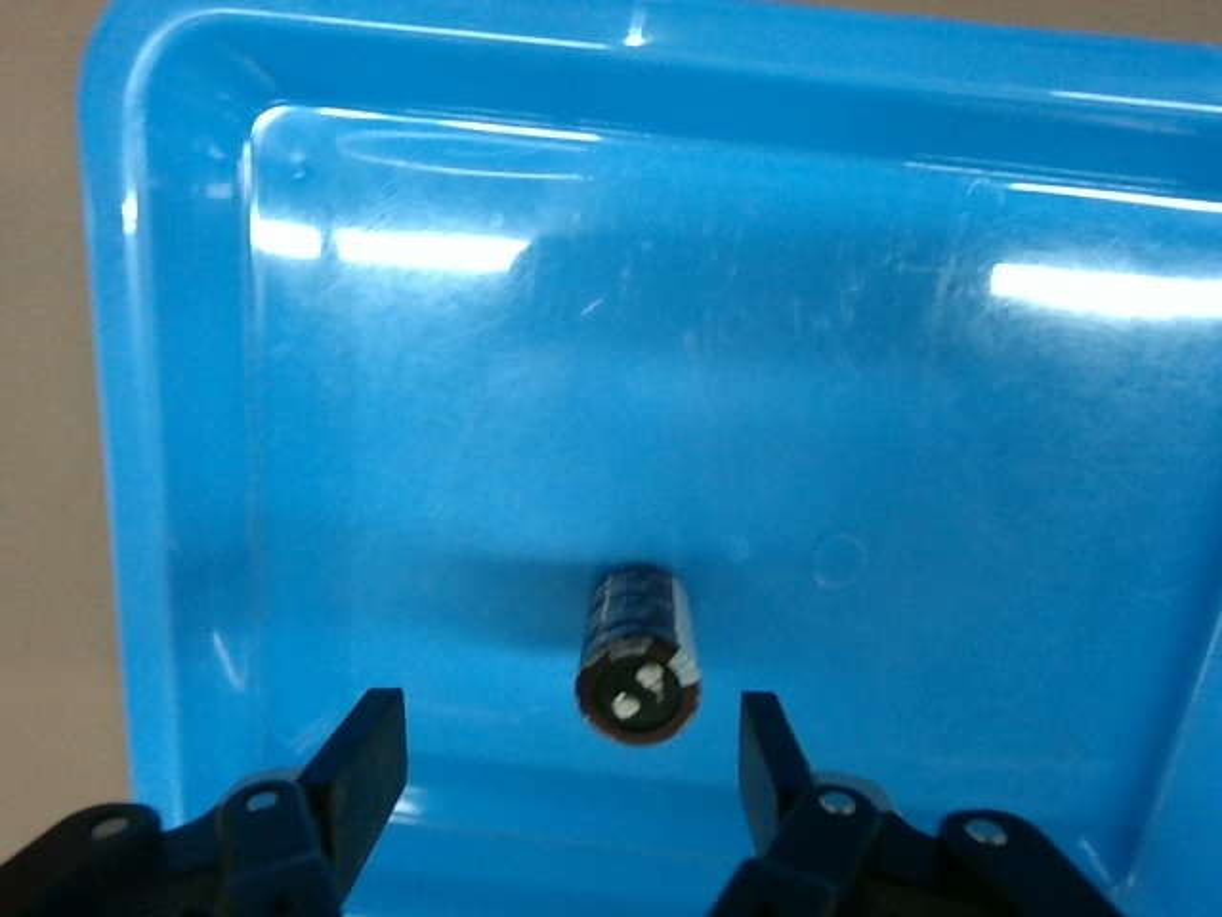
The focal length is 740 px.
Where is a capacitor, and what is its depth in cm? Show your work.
Pixel: (634, 652)
Edge pixels: (581, 655), (695, 655)
Span in the image = 695 - 581 = 114 px
Actual span ≈ 2.8 cm
Depth = focal length * actual span / span in the image = 740 * 2.8 / 114 = 18.2 cm
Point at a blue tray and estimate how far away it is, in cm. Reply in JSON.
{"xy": [174, 383], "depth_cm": 18.6}
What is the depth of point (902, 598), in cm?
21.7
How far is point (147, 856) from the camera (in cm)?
10.2
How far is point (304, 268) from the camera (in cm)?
19.8
